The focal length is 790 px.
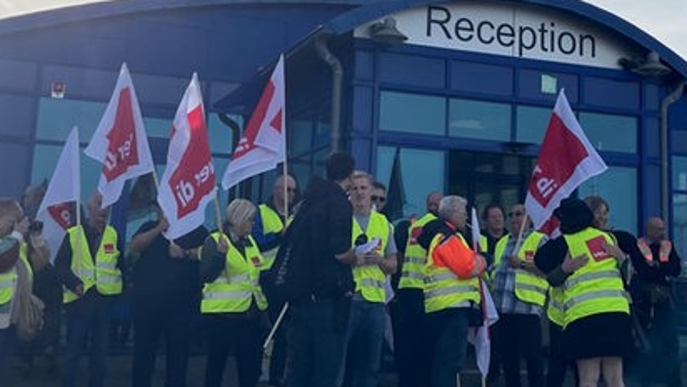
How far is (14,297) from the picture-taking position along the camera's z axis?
6594 mm

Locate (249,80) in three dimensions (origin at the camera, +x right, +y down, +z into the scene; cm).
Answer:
(-170, -205, 1463)

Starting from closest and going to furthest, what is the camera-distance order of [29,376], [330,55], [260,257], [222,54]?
[260,257] < [29,376] < [330,55] < [222,54]

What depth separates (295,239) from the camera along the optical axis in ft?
17.4

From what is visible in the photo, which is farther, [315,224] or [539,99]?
[539,99]

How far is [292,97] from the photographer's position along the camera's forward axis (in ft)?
49.7

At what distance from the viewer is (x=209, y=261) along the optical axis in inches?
263

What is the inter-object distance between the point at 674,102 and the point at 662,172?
5.42 ft

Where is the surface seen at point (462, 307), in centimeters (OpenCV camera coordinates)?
(101, 96, 652)

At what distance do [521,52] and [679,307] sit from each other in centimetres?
498

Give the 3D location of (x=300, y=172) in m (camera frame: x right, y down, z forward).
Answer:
(-0.77, -0.38, 14.79)

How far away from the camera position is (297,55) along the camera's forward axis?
1346cm

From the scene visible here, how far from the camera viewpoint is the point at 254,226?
798 centimetres

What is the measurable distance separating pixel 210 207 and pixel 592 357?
9.46 metres

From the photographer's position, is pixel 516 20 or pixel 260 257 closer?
pixel 260 257

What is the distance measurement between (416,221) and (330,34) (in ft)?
15.9

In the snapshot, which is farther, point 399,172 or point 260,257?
point 399,172

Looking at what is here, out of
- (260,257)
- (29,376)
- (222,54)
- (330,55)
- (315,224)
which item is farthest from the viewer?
(222,54)

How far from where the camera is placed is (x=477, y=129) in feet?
42.9

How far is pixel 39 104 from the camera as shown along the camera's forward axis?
548 inches

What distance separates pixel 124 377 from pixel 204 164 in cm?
410

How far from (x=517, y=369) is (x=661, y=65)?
839cm

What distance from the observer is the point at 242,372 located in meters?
6.79
